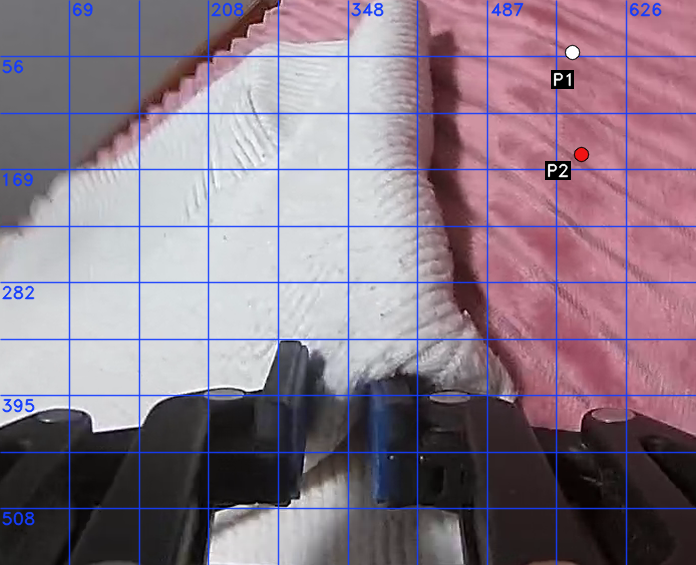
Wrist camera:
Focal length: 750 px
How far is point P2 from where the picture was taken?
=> 16.8 cm
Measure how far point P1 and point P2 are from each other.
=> 3.9 cm
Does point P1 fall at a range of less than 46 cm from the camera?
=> yep
